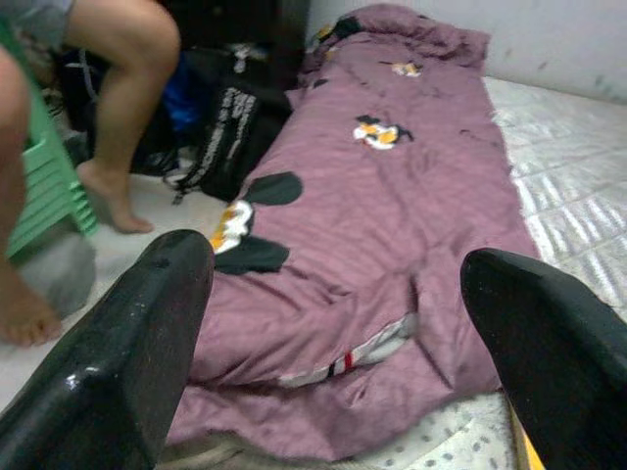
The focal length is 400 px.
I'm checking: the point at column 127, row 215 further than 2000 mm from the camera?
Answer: nope
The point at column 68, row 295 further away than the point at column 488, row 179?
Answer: yep
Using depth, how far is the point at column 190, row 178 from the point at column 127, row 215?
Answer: 234 mm
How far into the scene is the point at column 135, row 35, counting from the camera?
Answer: 743 mm
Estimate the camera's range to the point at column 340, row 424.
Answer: 307 mm
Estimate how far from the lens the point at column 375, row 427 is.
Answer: 300 mm
